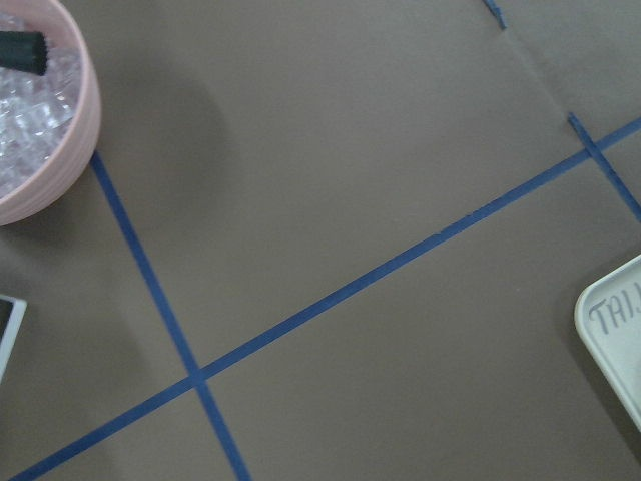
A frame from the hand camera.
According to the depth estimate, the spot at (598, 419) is 377 mm from the camera.
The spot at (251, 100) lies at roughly 433 mm from the camera.
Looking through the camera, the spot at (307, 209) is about 412 mm away.
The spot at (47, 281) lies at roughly 394 mm from the camera.
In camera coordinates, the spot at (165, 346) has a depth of 384 mm.
